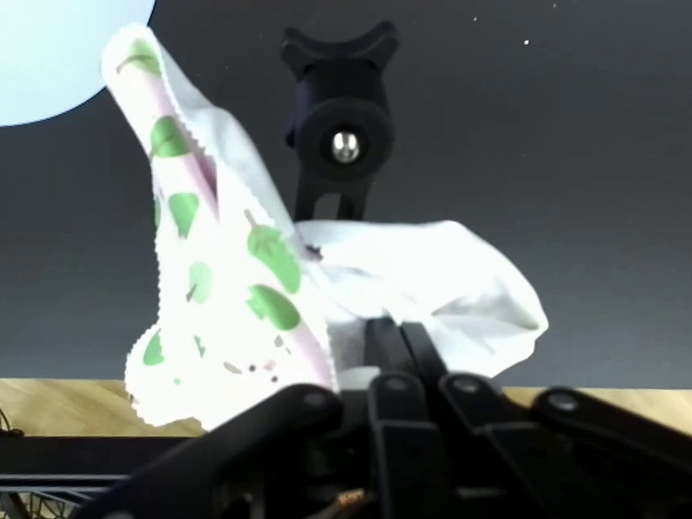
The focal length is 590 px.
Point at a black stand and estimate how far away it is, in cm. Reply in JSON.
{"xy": [344, 112], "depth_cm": 14.3}
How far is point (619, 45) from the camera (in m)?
0.364
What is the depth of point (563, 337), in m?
0.539
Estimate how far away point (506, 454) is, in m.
0.097
